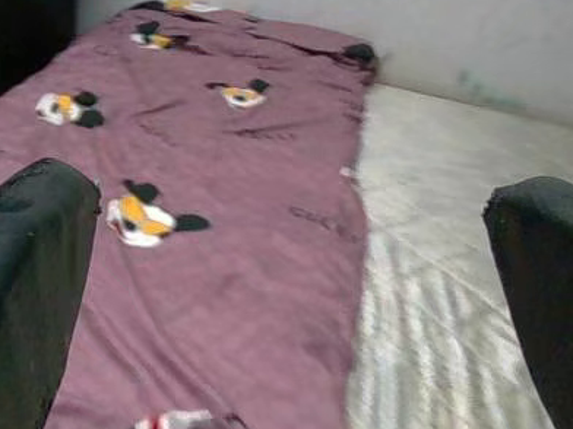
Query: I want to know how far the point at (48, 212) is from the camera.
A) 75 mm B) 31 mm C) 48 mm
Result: A
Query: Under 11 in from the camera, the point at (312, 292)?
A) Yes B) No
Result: B
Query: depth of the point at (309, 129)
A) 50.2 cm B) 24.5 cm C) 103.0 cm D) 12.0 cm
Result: C
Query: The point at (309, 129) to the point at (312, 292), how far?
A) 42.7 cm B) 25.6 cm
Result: A
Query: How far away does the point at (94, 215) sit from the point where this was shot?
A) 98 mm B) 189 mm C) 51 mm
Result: A
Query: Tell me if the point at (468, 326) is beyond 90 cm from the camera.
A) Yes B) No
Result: B
